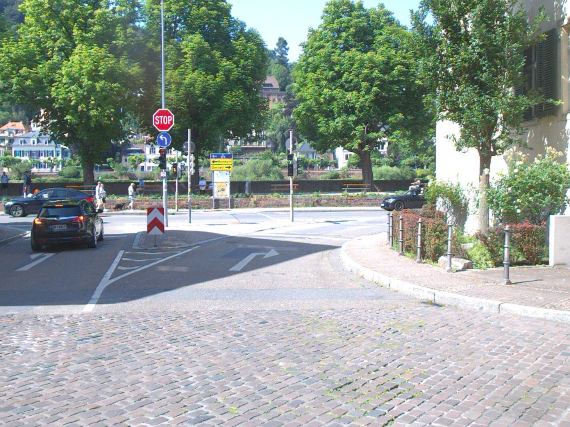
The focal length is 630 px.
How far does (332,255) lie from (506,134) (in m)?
5.49

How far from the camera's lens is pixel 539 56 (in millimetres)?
15188

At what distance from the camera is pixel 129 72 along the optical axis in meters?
41.9

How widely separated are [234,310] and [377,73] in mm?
40564

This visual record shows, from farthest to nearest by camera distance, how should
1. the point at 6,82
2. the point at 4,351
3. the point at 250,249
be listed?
the point at 6,82
the point at 250,249
the point at 4,351

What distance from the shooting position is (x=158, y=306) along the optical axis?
9060 mm

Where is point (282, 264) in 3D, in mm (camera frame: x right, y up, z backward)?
(-69, -1134, -14715)

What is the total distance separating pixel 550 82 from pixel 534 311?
793cm

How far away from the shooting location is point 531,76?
53.2 feet

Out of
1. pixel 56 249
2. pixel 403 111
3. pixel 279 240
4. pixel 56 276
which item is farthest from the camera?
pixel 403 111

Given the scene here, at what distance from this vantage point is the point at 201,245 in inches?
740

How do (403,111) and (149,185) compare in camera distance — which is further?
(403,111)

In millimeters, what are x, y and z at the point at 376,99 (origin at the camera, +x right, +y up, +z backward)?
(7330, 8761, -50932)

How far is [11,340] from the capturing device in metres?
6.86

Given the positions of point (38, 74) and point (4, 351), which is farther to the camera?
point (38, 74)

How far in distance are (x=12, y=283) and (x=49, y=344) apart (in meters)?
5.48

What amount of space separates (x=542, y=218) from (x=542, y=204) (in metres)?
0.30

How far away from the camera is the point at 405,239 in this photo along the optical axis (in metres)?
15.4

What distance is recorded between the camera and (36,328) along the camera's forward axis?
25.1ft

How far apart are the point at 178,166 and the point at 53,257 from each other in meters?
23.8

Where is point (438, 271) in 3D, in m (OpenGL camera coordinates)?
(2.83, -1.02, -11.75)

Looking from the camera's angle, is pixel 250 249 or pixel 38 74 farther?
pixel 38 74

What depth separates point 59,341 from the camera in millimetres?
6819
